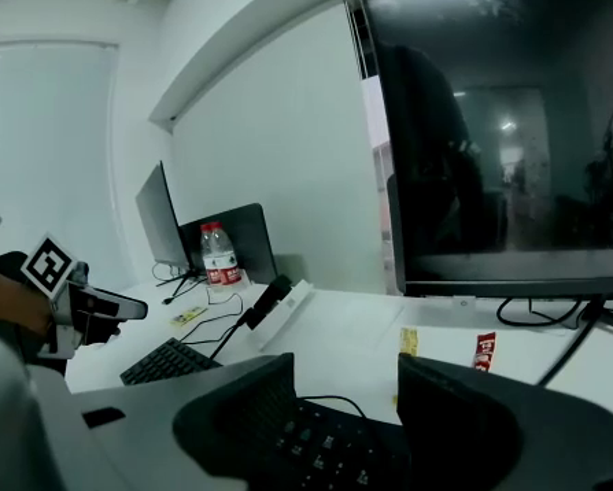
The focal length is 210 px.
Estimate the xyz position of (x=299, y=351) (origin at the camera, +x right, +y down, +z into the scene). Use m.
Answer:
(-0.015, 0.166, 0.304)

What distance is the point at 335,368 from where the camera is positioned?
0.25m

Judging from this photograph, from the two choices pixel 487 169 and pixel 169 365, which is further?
pixel 169 365

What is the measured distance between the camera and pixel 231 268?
0.62 metres

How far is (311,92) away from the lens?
1.969 feet

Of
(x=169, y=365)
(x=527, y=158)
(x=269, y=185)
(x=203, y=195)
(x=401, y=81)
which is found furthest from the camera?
(x=203, y=195)

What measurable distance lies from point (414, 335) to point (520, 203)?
23.2 centimetres

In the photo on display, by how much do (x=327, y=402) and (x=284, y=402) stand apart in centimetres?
16.4

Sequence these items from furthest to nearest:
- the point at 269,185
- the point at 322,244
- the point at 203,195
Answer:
the point at 203,195 > the point at 269,185 > the point at 322,244

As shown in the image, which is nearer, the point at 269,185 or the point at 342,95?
the point at 342,95

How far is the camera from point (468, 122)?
0.14 metres

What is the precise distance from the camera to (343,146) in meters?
0.59

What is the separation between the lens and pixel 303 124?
0.65 metres

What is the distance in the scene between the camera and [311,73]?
1.909ft

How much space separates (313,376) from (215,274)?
19.68 inches

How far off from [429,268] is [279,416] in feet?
0.65

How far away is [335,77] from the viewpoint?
0.54 meters

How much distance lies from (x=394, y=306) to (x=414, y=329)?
0.283ft

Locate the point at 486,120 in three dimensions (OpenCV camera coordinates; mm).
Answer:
(156, -118, 127)

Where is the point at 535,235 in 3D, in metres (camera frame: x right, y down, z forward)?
(0.214, -0.012, 0.124)

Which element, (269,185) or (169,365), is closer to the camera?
(169,365)

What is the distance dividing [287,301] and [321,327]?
8.4 cm

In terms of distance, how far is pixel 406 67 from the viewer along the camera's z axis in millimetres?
154
